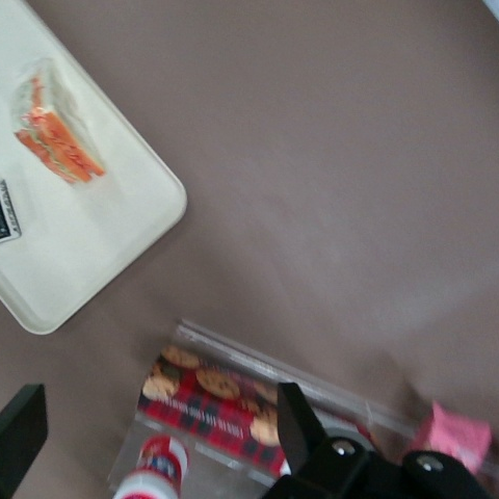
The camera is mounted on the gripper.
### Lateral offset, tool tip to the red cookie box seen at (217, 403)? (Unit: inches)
right by 1.3 in

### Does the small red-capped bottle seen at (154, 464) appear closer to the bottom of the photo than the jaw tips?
yes

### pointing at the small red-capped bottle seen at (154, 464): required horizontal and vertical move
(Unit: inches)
left by 0.9 in and down by 6.3 in

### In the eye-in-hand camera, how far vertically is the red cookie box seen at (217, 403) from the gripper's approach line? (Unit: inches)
down by 4.5 in

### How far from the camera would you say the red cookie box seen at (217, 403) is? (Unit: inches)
14.4 in

